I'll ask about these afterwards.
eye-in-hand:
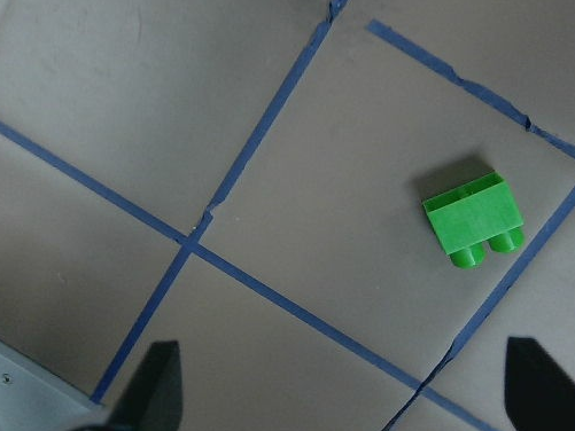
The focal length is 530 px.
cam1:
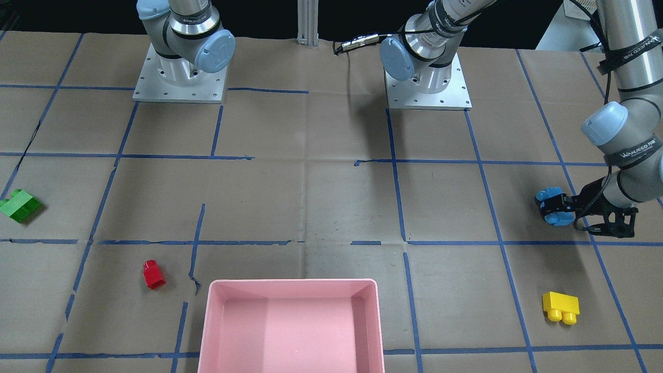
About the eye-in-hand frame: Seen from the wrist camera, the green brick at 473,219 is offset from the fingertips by 116 millimeters right.
